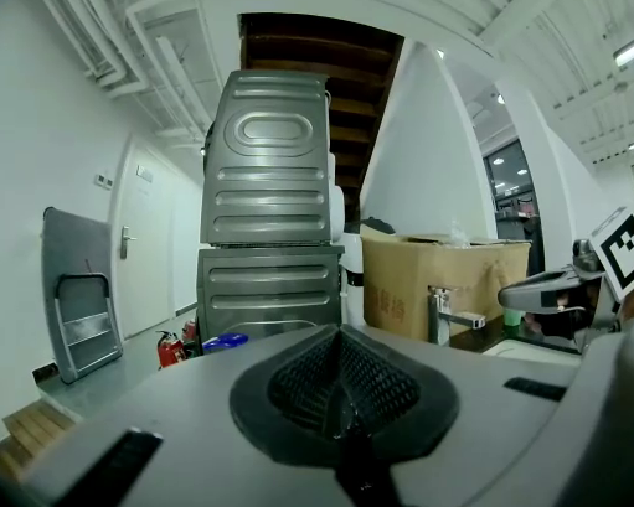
What's the distance to point 180,196 from the camera position?
[a] 0.8 metres
[b] 1.4 metres
[c] 0.4 metres
[d] 2.4 metres
[d]
point 309,316 or point 178,150 nearer to camera
[a] point 178,150
[b] point 309,316
[b]
How far off is point 308,105 from point 421,181?
[a] 1.5 metres
[b] 1.0 metres
[c] 0.5 metres
[d] 0.7 metres
[b]
For the log: distance between point 178,150 and point 180,196?
[a] 0.7 metres
[b] 1.0 metres
[a]
Nearer to camera: point 266,228, or point 421,181?
[a] point 421,181
[b] point 266,228
[b]
Estimate depth: point 385,103.
[a] 1.3 metres
[b] 1.8 metres
[a]
Need depth of point 308,105 from the camera.
[a] 0.4 metres
[b] 1.1 metres
[c] 0.2 metres
[d] 0.7 metres
[d]
Quick check: how far is point 385,103 from point 309,316?
[a] 10.1 metres
[b] 5.7 metres
[c] 3.2 metres
[d] 1.8 metres
[d]
